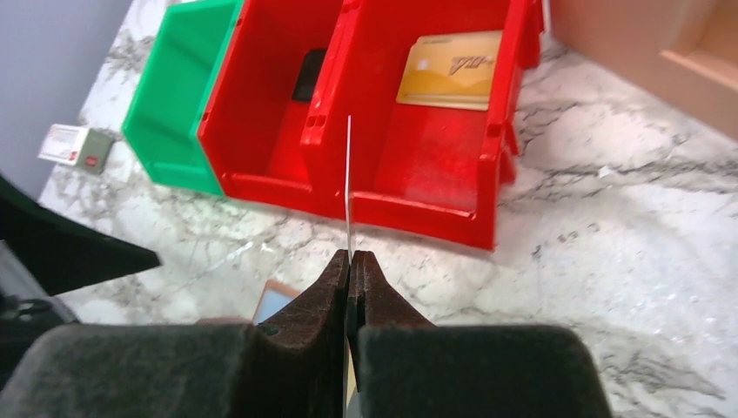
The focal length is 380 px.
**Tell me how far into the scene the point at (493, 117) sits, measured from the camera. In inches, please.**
~7.7 in

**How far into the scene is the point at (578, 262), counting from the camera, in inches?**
~9.1 in

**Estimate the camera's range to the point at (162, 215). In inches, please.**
~17.1 in

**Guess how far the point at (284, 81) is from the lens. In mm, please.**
~369 mm

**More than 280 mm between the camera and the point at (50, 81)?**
yes

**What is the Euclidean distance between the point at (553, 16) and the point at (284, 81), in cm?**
~23.9 cm

